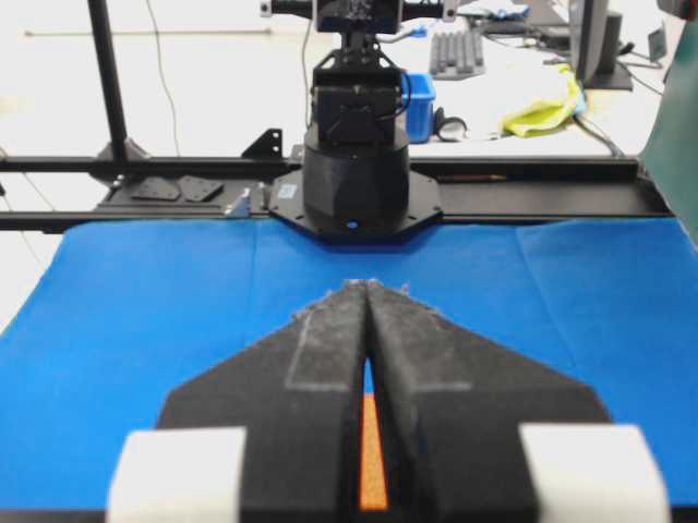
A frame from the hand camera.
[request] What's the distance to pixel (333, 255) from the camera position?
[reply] 68.0 centimeters
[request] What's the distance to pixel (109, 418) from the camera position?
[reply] 50.2 centimeters
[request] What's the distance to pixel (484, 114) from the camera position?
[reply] 103.9 centimeters
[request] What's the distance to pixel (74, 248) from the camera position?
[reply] 70.1 centimeters
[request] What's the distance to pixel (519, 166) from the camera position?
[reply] 82.1 centimeters
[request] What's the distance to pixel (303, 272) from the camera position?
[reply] 65.8 centimeters
